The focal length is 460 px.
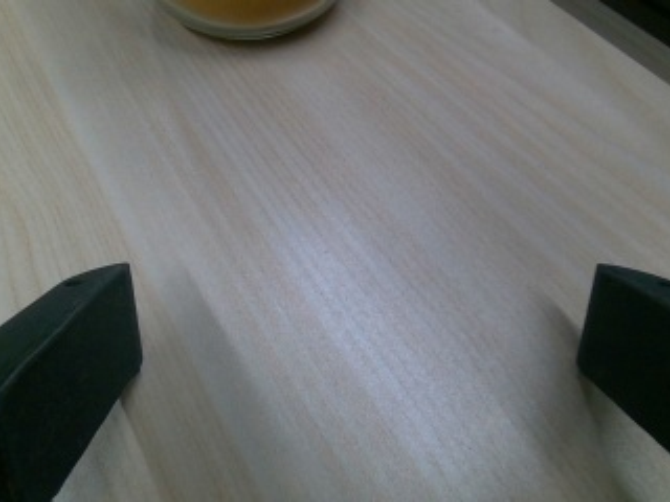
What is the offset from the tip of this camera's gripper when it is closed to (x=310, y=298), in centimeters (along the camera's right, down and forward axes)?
(-1.2, 0.6, 2.9)

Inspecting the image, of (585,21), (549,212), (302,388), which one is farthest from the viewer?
(585,21)

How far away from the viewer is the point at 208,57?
0.621 ft

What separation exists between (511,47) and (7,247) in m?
0.209

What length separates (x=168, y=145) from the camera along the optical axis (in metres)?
0.167

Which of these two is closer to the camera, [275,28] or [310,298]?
[310,298]

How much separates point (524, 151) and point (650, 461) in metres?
0.105

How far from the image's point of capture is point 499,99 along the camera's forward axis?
18.2 centimetres

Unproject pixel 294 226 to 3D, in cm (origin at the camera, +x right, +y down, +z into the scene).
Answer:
(-1.4, -0.8, 15.3)

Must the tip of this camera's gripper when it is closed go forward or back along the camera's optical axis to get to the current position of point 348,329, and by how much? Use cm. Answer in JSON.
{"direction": "forward", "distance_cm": 2.5}

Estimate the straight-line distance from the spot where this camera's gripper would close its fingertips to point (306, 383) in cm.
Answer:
3.6

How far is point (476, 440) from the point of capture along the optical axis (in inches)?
4.92

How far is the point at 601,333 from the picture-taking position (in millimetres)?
94

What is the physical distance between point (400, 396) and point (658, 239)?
4.07 inches

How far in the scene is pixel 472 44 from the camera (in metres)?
0.197

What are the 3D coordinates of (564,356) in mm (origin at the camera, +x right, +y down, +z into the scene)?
(68, 31, 136)

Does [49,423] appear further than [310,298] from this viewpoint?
No

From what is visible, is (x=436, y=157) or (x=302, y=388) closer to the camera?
(x=302, y=388)

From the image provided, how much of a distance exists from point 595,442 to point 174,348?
121 millimetres

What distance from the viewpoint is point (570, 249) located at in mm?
153

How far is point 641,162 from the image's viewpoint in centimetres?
17.0

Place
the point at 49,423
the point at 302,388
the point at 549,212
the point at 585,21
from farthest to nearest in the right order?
the point at 585,21, the point at 549,212, the point at 302,388, the point at 49,423

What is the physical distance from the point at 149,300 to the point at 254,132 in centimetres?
7.3

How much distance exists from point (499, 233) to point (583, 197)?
0.035 meters

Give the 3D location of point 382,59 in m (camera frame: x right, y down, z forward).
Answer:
(0.020, -0.080, 0.192)

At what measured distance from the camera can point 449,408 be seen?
128mm

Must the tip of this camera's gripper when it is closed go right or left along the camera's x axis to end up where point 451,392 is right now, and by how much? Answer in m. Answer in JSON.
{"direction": "right", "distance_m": 0.029}
